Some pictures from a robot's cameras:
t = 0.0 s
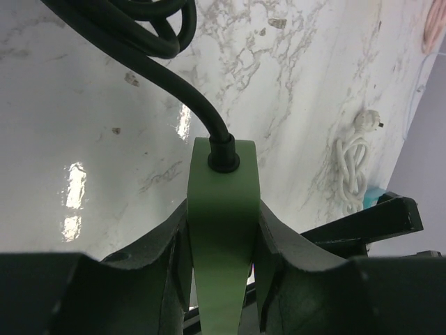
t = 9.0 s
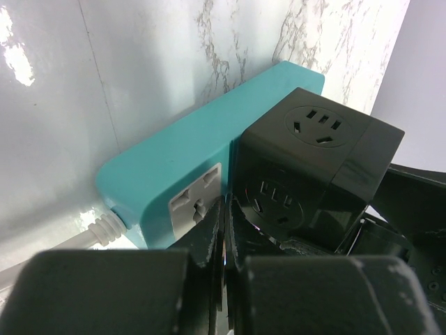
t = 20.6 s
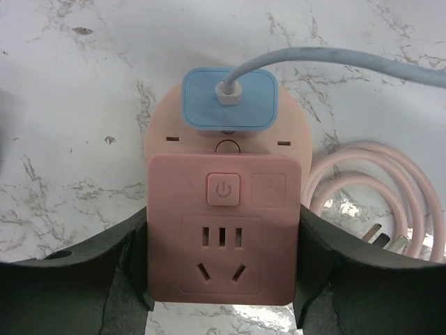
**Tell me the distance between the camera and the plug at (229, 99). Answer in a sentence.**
The plug at (229, 99) is at a depth of 11.5 cm.

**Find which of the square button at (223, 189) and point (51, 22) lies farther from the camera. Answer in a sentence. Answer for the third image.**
When the square button at (223, 189) and point (51, 22) are compared by camera distance, the farther is point (51, 22).

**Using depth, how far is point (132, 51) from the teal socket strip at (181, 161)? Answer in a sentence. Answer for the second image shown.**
Between point (132, 51) and the teal socket strip at (181, 161), the distance is 5.0 cm.

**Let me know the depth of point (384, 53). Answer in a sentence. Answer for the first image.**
Looking through the camera, point (384, 53) is about 43.5 cm away.

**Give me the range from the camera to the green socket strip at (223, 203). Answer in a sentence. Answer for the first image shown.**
The depth at the green socket strip at (223, 203) is 10.1 cm.

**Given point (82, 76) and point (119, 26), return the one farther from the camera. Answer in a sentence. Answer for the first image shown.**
Given point (82, 76) and point (119, 26), the farther one from the lens is point (82, 76).

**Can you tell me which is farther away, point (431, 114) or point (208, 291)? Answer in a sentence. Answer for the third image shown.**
Depth comparison of point (431, 114) and point (208, 291): the farther is point (431, 114).

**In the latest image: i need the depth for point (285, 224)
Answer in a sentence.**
Point (285, 224) lies at roughly 10.4 cm from the camera.

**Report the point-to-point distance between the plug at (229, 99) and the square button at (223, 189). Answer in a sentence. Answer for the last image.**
In the real scene, the plug at (229, 99) and the square button at (223, 189) are separated by 3.9 cm, point to point.

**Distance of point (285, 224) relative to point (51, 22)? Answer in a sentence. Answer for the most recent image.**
The real-world distance between point (51, 22) and point (285, 224) is approximately 21.0 cm.

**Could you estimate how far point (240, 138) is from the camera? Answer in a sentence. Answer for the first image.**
Looking through the camera, point (240, 138) is about 25.8 cm away.

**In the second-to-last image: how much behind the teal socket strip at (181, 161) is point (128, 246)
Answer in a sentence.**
With the teal socket strip at (181, 161) set to zero depth, point (128, 246) sits at 3.5 cm.

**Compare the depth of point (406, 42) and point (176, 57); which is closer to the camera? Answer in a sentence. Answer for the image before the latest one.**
Between point (406, 42) and point (176, 57), the one closer to the camera is point (176, 57).

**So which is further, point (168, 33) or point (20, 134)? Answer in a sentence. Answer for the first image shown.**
Comparing point (168, 33) with point (20, 134), the object at greater depth is point (20, 134).

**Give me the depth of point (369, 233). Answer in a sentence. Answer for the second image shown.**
The camera is separated from point (369, 233) by 36.6 cm.

